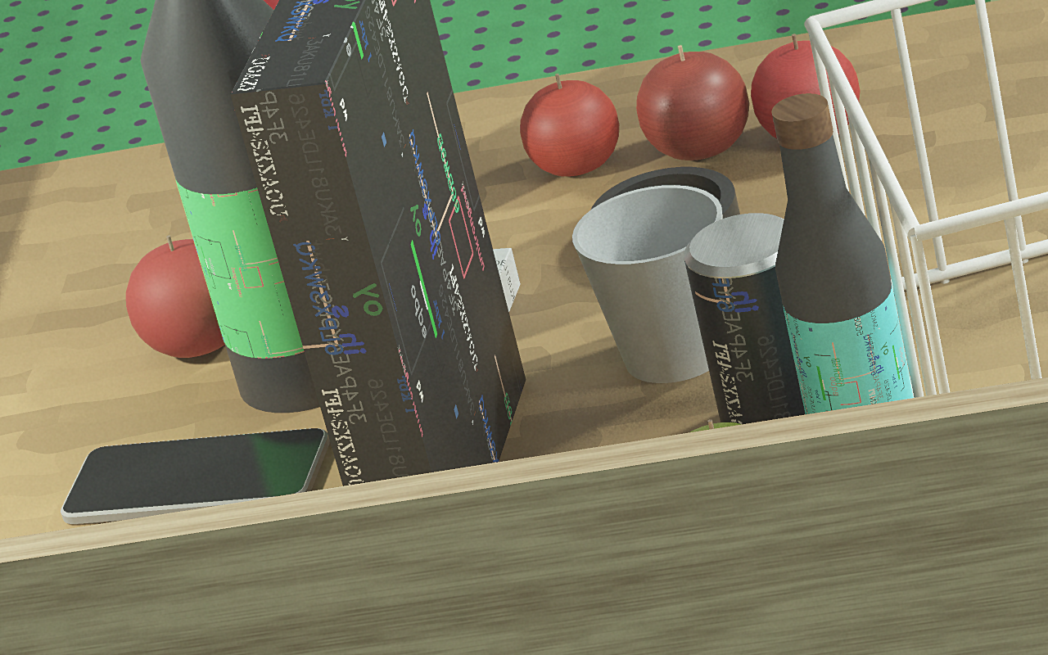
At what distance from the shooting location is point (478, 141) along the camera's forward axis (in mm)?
2500

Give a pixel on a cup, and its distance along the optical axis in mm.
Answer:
[648, 276], 2128 mm

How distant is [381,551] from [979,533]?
0.269 metres

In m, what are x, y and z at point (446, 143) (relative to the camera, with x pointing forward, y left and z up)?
(2.096, 0.044, 0.105)

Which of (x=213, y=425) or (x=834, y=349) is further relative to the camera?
(x=213, y=425)

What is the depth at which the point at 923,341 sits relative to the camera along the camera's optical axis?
1.976 meters

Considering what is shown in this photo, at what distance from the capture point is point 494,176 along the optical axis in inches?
96.51

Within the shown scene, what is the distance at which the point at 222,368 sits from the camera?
7.576 feet

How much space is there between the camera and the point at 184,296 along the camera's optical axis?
2.284 m

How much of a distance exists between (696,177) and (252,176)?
325mm

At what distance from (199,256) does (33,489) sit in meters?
0.174

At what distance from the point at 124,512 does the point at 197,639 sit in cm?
48.9

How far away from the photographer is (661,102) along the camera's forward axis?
237.2 centimetres

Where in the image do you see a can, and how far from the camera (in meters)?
(743, 318), 2.045 meters

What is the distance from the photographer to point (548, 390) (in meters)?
2.201

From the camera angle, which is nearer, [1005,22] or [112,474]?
[112,474]

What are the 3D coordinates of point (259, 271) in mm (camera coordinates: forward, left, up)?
(2192, 157, 33)

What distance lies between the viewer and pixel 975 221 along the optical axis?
1.882m

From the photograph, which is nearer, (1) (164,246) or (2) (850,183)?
(2) (850,183)
